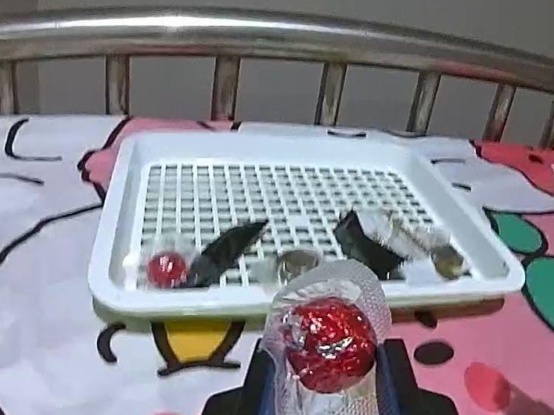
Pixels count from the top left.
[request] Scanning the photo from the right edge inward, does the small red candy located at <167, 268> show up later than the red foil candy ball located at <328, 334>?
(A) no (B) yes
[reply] B
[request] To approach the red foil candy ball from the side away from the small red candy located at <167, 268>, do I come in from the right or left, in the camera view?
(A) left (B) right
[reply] B
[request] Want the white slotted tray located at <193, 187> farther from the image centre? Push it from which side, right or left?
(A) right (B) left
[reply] A
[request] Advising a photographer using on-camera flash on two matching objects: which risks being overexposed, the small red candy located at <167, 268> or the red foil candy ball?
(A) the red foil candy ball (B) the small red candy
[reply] A
